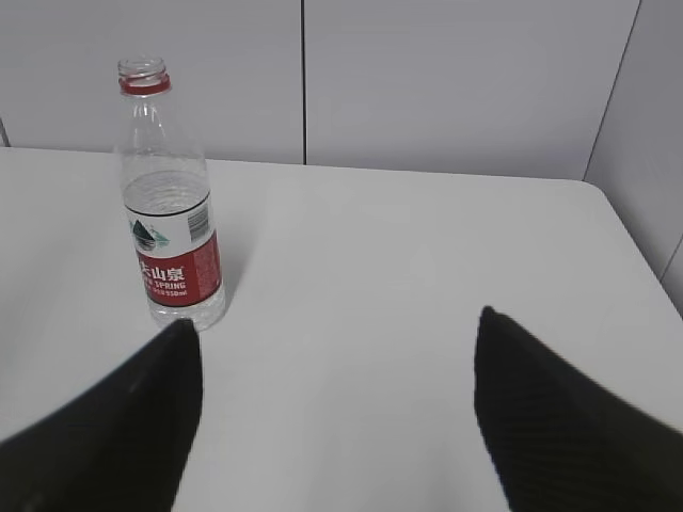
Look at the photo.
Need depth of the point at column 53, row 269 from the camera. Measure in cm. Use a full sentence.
The range from the camera to the point at column 53, row 269 is 52.1 cm.
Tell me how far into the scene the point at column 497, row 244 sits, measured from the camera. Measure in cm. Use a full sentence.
The point at column 497, row 244 lies at roughly 56.5 cm from the camera.
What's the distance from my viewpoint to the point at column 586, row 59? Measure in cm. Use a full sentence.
The distance between the lens and the point at column 586, row 59 is 64.8 cm.
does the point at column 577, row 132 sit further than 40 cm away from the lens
Yep.
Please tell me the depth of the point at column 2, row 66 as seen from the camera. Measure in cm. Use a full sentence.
The depth of the point at column 2, row 66 is 67.5 cm.
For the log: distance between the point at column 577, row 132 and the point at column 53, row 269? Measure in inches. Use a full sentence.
Measured in 3D, the distance from the point at column 577, row 132 to the point at column 53, row 269 is 25.5 in.
